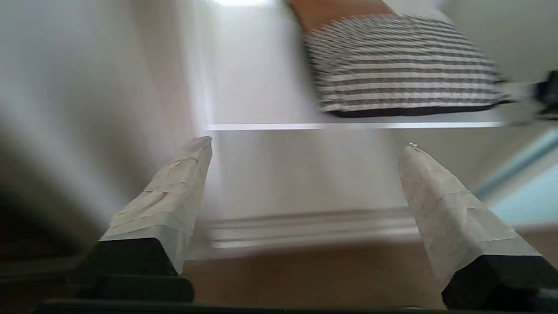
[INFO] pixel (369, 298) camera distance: 0.923 m
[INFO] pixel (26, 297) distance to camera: 0.753 m
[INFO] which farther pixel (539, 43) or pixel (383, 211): pixel (383, 211)
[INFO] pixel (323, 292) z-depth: 0.911 m
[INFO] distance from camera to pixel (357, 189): 1.064 m
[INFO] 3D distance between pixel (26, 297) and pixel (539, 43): 1.403 m
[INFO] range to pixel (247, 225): 0.935 m
